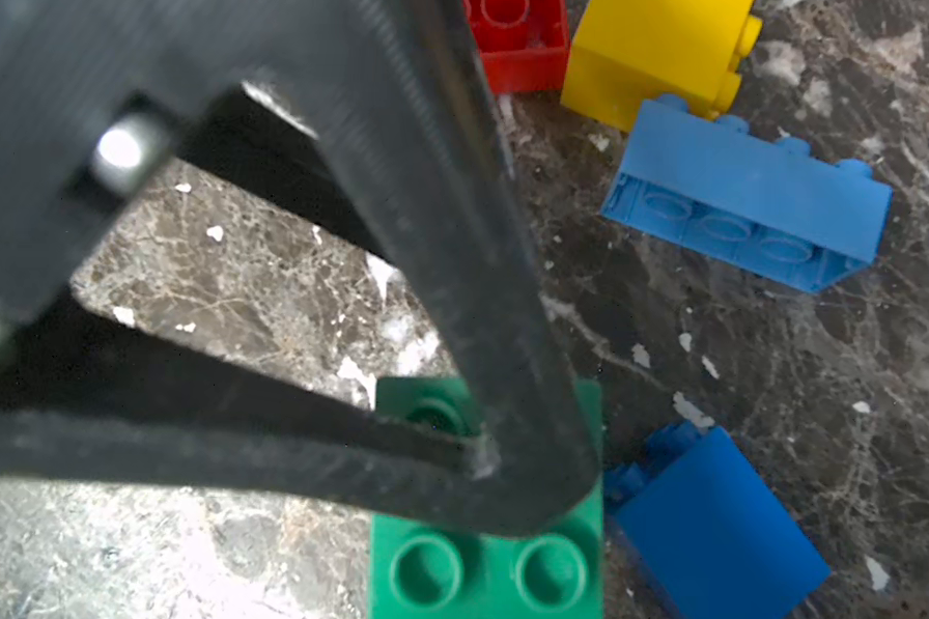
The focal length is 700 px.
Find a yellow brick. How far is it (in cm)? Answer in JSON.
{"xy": [670, 27], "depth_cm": 17.7}
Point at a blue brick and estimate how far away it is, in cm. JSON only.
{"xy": [781, 213], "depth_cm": 16.8}
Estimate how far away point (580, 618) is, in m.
0.091
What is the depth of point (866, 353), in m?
0.194
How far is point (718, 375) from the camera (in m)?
0.194
